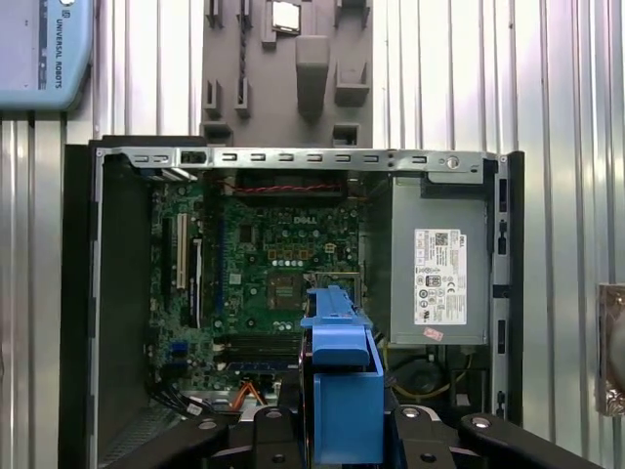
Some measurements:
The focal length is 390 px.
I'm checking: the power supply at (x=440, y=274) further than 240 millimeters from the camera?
Yes
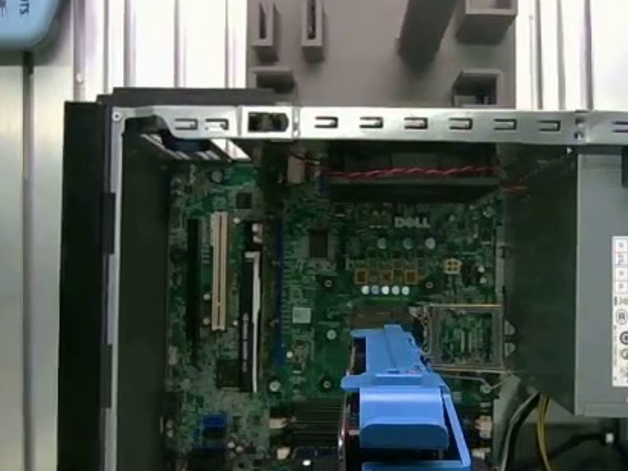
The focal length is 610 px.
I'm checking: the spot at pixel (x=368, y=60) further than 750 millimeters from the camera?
No
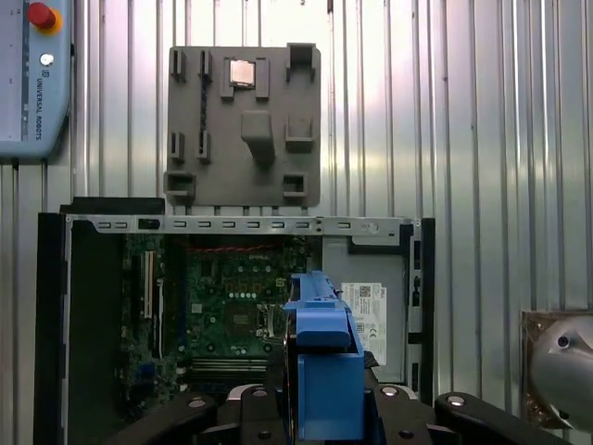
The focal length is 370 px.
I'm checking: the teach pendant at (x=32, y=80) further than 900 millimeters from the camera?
No
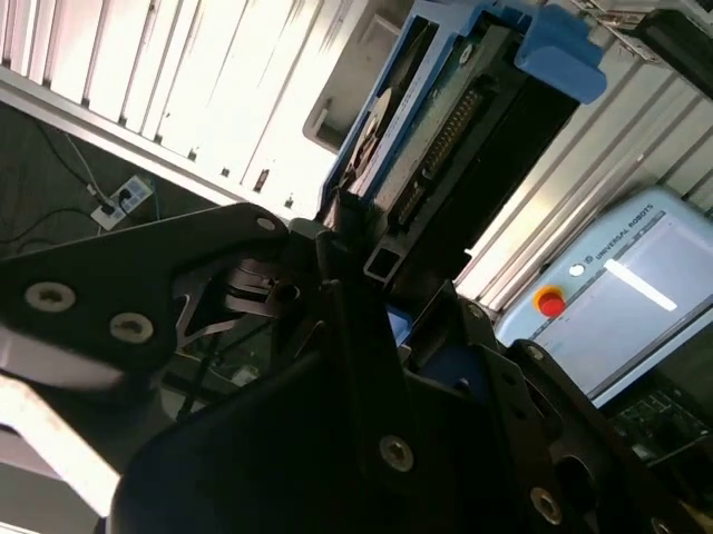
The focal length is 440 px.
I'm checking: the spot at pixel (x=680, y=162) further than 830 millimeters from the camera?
No
